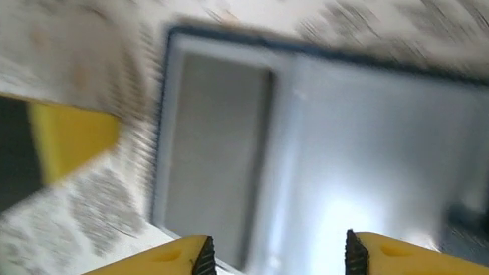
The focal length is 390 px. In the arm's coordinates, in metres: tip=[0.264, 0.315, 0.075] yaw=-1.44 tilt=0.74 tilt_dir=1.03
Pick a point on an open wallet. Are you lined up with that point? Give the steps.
Open wallet: pixel (392, 153)
Going straight down, the gripper lands at: (365, 203)
Gap right in the image ~ 0.011 m
Gap up in the image ~ 0.019 m
Image right, in the arm's axes = (cos(yaw), sin(yaw)) = (cos(-1.44), sin(-1.44)) = (0.130, -0.991)
Image up, in the arm's axes = (-sin(yaw), cos(yaw)) = (0.991, 0.130)
Move = gap right * image right + gap up * image up = 0.011 * (0.130, -0.991) + 0.019 * (0.991, 0.130) = (0.020, -0.008) m
New position = tip + move = (0.264, 0.315) + (0.020, -0.008) = (0.284, 0.307) m
Length of the move = sqrt(0.020**2 + (-0.008)**2) = 0.022 m
Lined up (within 0.02 m)? 0.022 >= 0.02, so no
